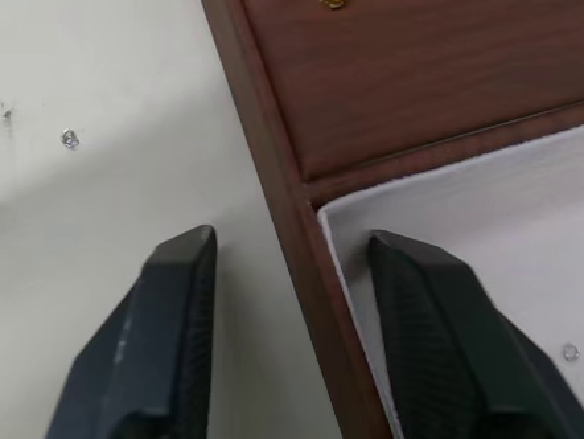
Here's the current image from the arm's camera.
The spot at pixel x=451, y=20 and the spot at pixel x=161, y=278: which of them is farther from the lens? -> The farther one is the spot at pixel x=451, y=20.
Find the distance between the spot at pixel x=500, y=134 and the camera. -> Estimated at 0.091 m.
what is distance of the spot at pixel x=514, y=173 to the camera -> Approximately 0.115 m.
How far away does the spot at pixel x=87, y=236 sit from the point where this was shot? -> Approximately 0.102 m.
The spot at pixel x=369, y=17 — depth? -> It's about 0.093 m away.
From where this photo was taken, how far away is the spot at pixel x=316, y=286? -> Depth: 0.086 m.
